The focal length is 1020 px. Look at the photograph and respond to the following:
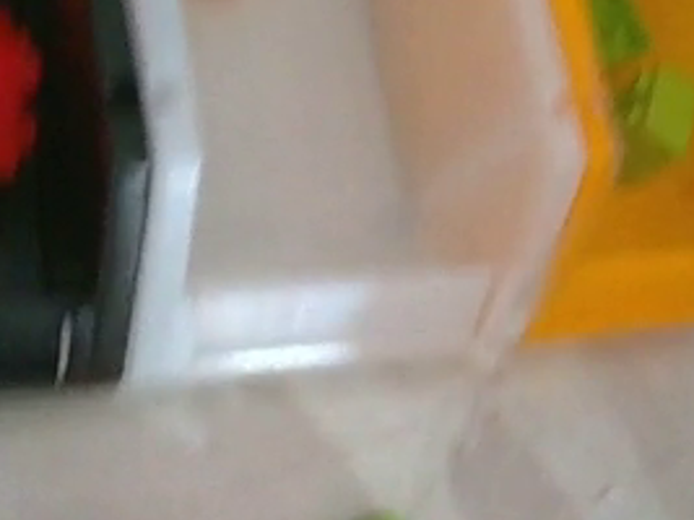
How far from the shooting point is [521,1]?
0.290 metres

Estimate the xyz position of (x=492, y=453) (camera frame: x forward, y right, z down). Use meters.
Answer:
(0.332, 0.048, 0.063)

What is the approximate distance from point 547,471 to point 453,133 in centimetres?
11.7

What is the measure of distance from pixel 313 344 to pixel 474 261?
6.4cm

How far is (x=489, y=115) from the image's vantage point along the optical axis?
30.3 cm

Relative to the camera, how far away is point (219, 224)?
312 millimetres

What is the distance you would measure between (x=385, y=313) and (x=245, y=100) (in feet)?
0.299

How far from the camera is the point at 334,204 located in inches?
13.10

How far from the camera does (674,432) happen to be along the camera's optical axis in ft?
1.205

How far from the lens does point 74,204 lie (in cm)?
25.2

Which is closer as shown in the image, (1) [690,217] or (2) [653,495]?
(2) [653,495]

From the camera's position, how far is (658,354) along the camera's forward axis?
0.375 m

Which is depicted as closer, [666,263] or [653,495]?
[666,263]

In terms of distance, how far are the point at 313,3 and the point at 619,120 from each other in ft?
0.376

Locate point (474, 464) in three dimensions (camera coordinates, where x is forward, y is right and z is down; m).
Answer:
(0.328, 0.041, 0.066)

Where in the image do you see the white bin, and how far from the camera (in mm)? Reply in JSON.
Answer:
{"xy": [313, 198], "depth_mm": 330}

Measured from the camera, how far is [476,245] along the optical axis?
0.312m

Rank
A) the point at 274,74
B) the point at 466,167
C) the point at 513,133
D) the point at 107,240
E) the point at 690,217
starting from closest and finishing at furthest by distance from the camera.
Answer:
the point at 107,240 < the point at 513,133 < the point at 466,167 < the point at 274,74 < the point at 690,217
